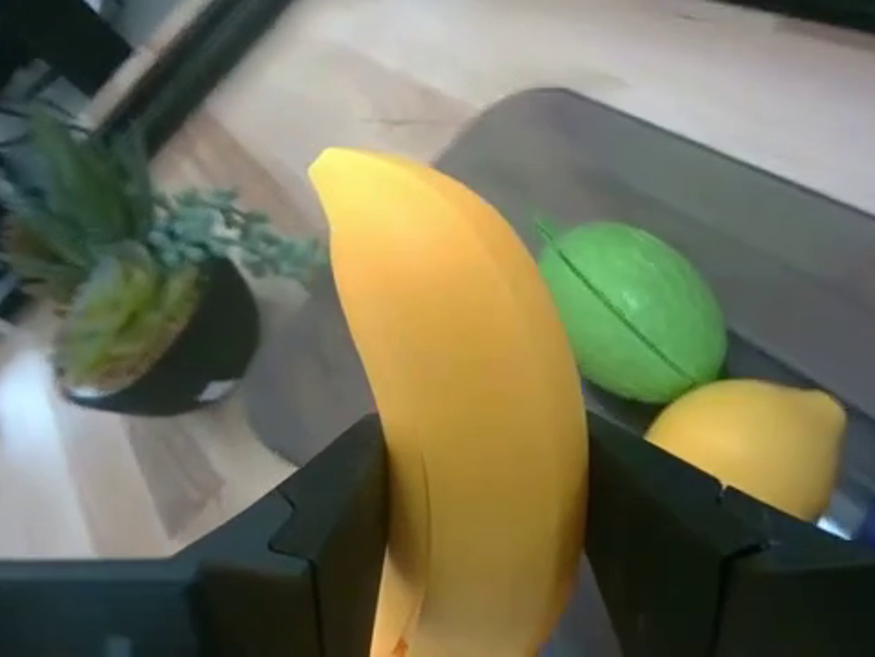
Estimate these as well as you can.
With only the camera's flash lighting them and equally reflective surfaces, which should I tell someone will look dimmer, the yellow lemon or the smooth yellow banana? Answer in JSON.
=> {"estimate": "the yellow lemon"}
If this photo were printed on thin paper and held up to a light, would the yellow lemon look to the right or left of the smooth yellow banana when seen from the front? Answer in JSON.
=> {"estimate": "right"}
If the smooth yellow banana were stacked directly on top of the yellow lemon, which way would the smooth yellow banana have to shift sideways in the image: left or right? Answer in JSON.
=> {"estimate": "right"}
If both were the same real size, which would look smaller in the photo: the smooth yellow banana or the yellow lemon? Answer in JSON.
=> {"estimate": "the yellow lemon"}
